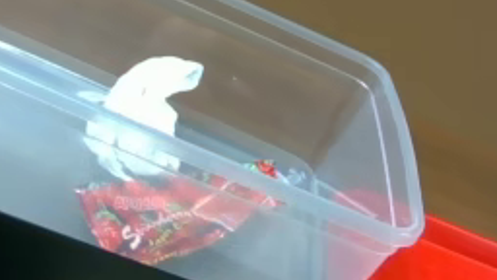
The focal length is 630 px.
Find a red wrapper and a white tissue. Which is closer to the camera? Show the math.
Red wrapper: at (154, 222), depth ~ 27.7 cm
White tissue: at (164, 76), depth ~ 38.0 cm
Compare the depths: 27.7 < 38.0
Answer: red wrapper
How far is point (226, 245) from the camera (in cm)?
27.8
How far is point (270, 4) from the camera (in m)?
0.605
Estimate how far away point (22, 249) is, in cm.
27.0
